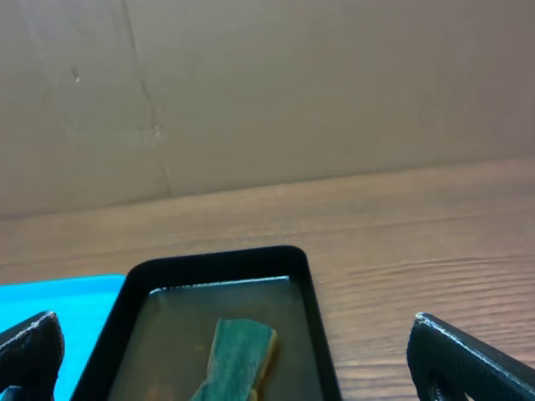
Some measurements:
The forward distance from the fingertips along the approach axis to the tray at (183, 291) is 24.8 centimetres.
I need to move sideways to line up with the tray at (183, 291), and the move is 5.6 centimetres to the left.
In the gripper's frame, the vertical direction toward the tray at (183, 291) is down.
